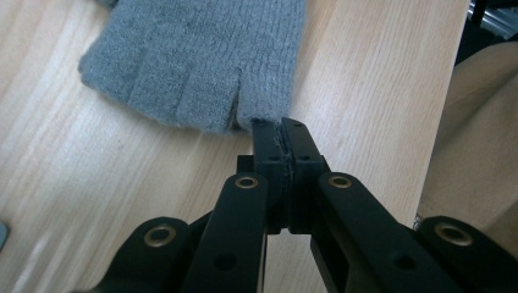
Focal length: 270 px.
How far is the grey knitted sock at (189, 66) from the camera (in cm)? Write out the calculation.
Actual size ≈ 9.2 cm
Edge pixels: (80, 66), (293, 66)
Size in pixels = 293 − 80 = 213 px
Depth = focal length × actual size / size in pixels = 270 × 9.2 / 213 = 11.7 cm
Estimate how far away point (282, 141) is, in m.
0.097
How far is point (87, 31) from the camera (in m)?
0.129
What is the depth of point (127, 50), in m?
0.106
